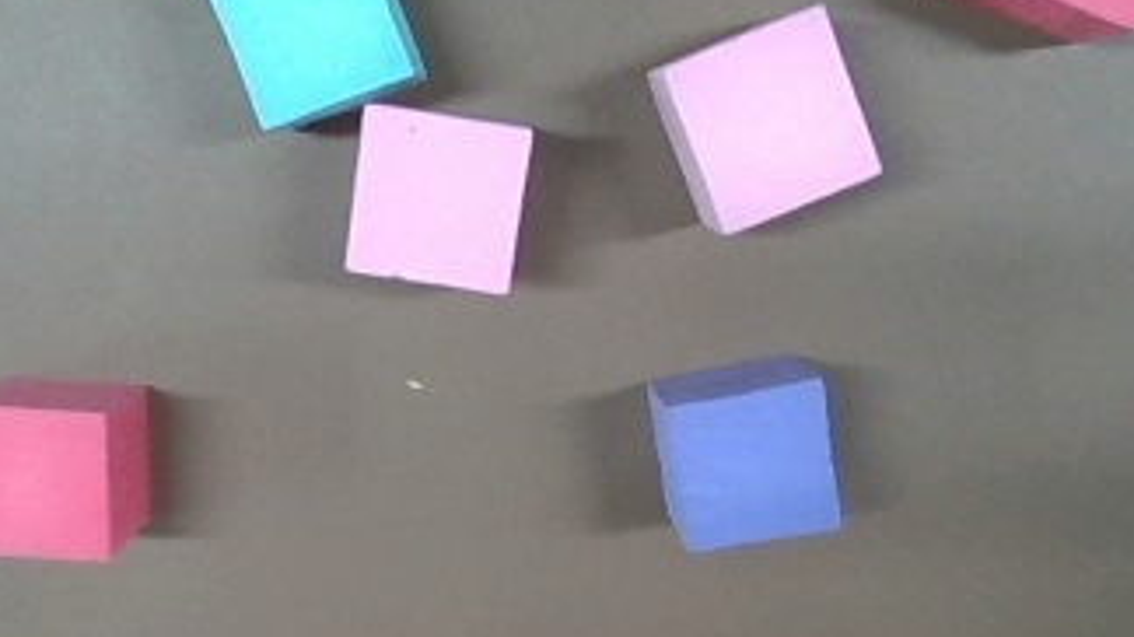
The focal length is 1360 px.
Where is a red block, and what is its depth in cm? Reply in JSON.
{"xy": [54, 474], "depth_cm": 51.2}
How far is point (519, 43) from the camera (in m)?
0.526
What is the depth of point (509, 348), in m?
0.558
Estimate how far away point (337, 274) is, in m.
0.550
